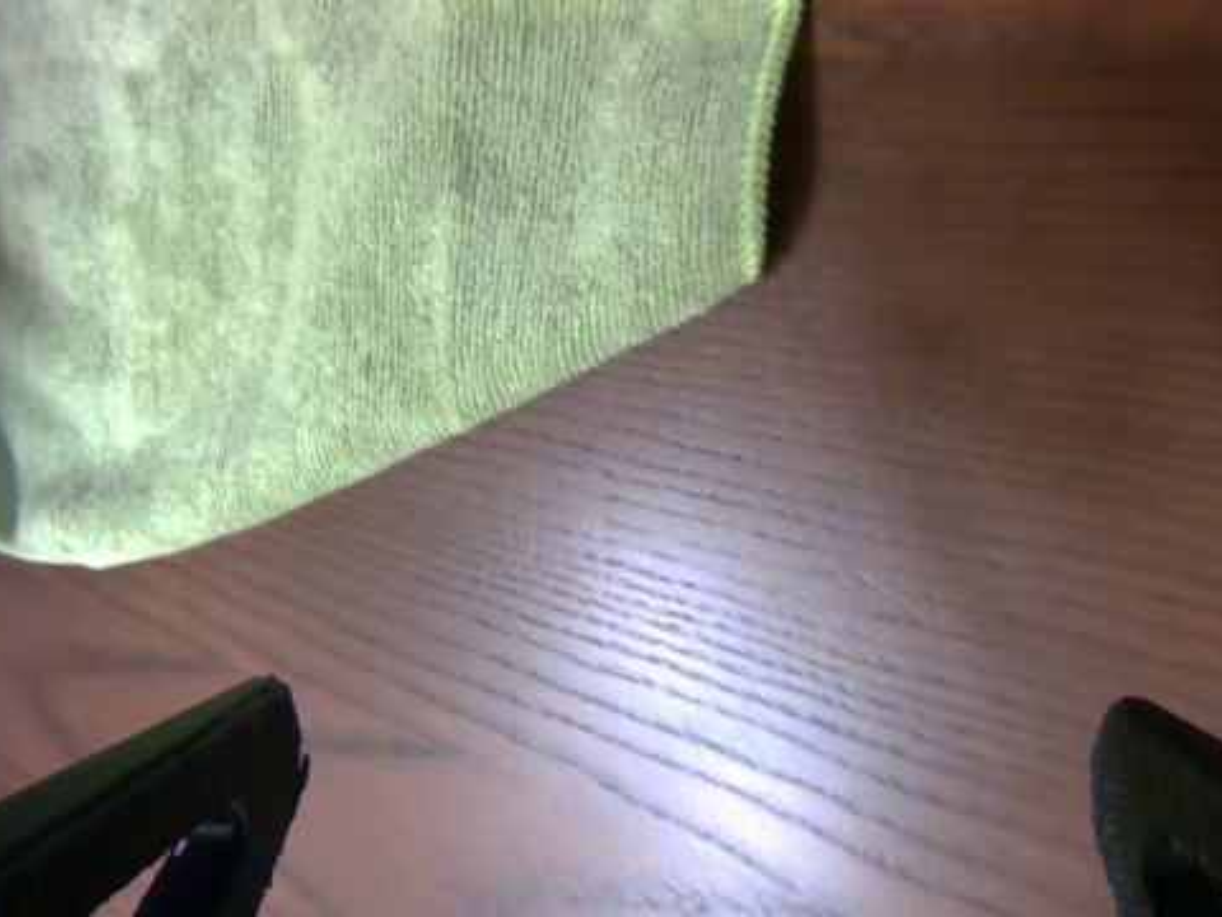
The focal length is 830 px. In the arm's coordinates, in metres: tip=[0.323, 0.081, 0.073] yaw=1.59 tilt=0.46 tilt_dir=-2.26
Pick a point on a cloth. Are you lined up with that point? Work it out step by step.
Cloth: pixel (283, 225)
Where the gripper would land: (838, 570)
Gap right in the image: about -0.146 m
Gap up in the image: about 0.077 m
Image right, in the arm's axes = (cos(yaw), sin(yaw)) = (cos(1.59), sin(1.59)) = (-0.019, 1.000)
Image up, in the arm's axes = (-sin(yaw), cos(yaw)) = (-1.000, -0.019)
Move = gap right * image right + gap up * image up = -0.146 * (-0.019, 1.000) + 0.077 * (-1.000, -0.019) = (-0.074, -0.147) m
New position = tip + move = (0.323, 0.081) + (-0.074, -0.147) = (0.249, -0.066) m
Length of the move = sqrt((-0.074)^2 + (-0.147)^2) = 0.165 m
Lined up (within 0.02 m)? 0.165 >= 0.02, so no
